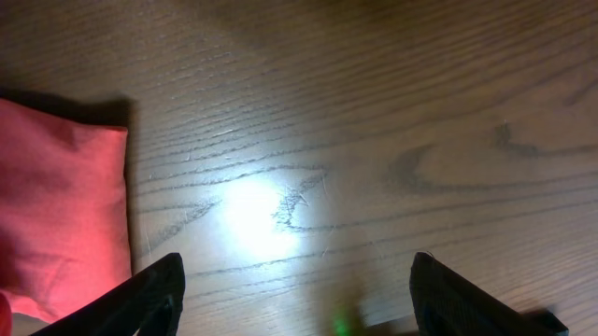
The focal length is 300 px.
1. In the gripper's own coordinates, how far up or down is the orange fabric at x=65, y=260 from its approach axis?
7.0 cm down
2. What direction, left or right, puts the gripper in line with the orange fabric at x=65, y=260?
left
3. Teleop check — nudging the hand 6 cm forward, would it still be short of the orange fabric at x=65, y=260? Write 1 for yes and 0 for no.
1
